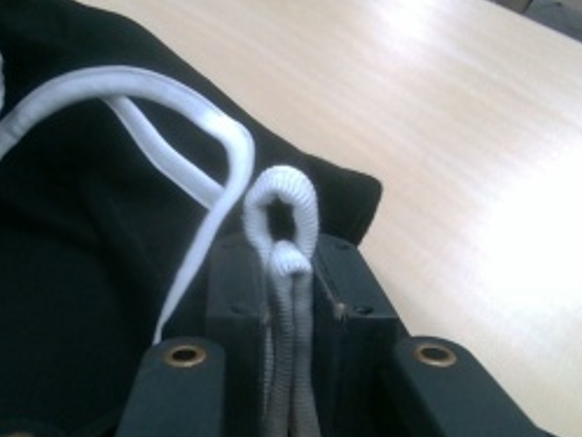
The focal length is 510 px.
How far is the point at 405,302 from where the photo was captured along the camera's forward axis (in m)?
0.217

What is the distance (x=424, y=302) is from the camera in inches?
8.62

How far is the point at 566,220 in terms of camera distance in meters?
0.270

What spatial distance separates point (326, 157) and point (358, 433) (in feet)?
0.671

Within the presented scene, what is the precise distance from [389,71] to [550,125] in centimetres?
10.2

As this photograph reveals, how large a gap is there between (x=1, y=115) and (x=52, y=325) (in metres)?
0.085

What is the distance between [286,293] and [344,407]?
0.92 inches

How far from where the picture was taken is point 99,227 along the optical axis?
200 mm

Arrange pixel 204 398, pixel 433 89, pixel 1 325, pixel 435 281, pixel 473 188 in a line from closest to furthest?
pixel 204 398
pixel 1 325
pixel 435 281
pixel 473 188
pixel 433 89

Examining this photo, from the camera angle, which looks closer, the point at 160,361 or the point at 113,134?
the point at 160,361

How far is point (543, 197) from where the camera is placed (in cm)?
28.0

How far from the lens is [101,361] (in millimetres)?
175

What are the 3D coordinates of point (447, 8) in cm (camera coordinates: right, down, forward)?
(12.2, -16.6, 42.5)

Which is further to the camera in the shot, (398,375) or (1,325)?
(1,325)

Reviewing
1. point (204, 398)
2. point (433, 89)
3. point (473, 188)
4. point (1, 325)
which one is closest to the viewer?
point (204, 398)

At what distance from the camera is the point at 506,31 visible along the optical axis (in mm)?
411

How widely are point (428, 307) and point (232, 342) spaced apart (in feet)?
0.520

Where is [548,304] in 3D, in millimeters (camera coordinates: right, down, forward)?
(110, 38, 230)

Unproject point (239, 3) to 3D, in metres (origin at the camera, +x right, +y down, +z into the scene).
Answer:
(-0.039, -0.160, 0.382)

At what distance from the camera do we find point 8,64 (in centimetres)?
18.4

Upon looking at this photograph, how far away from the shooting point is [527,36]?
410mm

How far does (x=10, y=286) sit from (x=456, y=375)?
17.7cm

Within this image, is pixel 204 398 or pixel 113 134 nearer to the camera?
pixel 204 398
